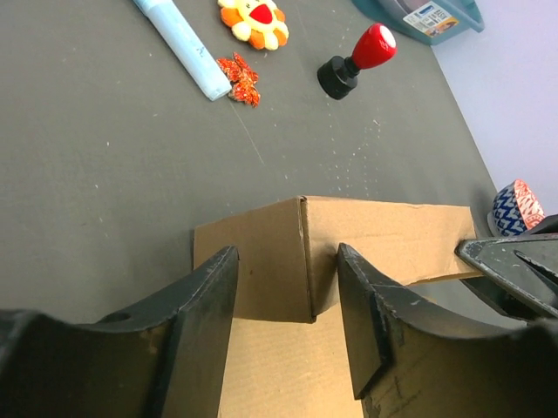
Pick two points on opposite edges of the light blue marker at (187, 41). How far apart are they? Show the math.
Real span ≈ 2.0 cm
Edges: (173, 52), (195, 35)
Span in pixels = √((195 - 173)² + (52 - 35)²) = 28 px
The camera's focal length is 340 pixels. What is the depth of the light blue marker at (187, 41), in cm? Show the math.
Depth = focal length × real span / span in pixels = 340 × 2.0 / 28 = 24.3 cm
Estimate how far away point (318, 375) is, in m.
0.230
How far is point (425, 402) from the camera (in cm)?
6.1
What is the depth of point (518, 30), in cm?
60.0
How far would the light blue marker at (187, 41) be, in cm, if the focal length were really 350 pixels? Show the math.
Depth = focal length × real span / span in pixels = 350 × 2.0 / 28 = 25.0 cm
